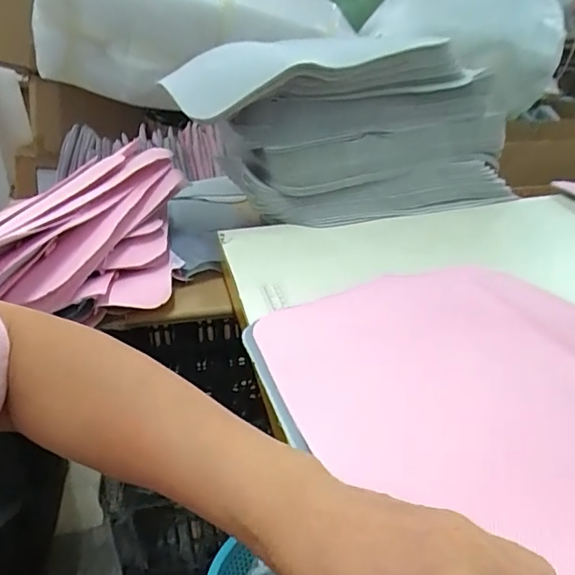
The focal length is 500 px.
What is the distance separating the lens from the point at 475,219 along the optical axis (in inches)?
26.41

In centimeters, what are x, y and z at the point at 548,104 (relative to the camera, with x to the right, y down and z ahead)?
(106.2, -74.5, 203.5)

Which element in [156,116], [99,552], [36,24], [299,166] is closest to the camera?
[299,166]

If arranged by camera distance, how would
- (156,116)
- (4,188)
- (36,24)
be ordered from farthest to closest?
(4,188), (156,116), (36,24)

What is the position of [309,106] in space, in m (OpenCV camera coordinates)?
(0.028, -0.235, 0.648)

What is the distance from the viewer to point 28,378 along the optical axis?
0.246 meters

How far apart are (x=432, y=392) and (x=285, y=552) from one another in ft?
0.627

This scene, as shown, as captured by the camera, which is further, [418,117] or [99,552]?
[99,552]

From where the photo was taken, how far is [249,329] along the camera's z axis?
1.382 feet

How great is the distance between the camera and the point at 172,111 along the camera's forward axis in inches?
61.32

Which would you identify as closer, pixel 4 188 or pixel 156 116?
pixel 156 116

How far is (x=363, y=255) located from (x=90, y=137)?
1108 mm

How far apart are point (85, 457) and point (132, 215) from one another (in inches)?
17.04

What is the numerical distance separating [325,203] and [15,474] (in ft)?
2.017

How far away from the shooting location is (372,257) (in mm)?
670

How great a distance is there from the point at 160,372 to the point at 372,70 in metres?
0.475

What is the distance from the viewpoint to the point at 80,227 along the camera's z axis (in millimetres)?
588

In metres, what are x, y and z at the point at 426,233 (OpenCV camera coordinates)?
(0.186, -0.072, 0.667)

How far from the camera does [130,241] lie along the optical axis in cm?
61.8

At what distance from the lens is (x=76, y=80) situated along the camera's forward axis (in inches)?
59.64

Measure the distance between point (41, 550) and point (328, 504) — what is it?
94.6 centimetres

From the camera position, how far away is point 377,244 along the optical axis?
666mm

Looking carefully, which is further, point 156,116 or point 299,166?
point 156,116
